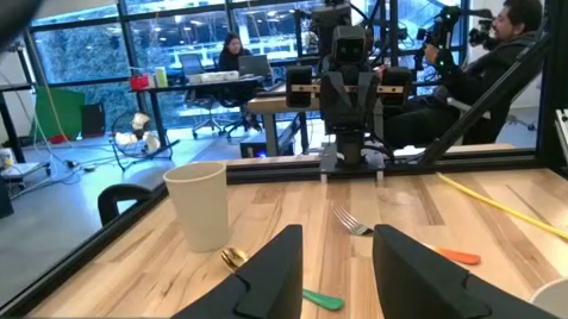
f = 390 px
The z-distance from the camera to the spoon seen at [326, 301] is 39.3 centimetres.
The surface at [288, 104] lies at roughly 61.0 centimetres from the camera.
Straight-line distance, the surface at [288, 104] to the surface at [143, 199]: 32.8 centimetres.
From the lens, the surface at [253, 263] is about 7.8 centimetres away.
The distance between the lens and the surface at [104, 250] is 56.8 centimetres.
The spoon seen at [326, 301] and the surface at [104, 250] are 35.3 centimetres apart.
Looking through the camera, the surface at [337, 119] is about 70.8 centimetres away.
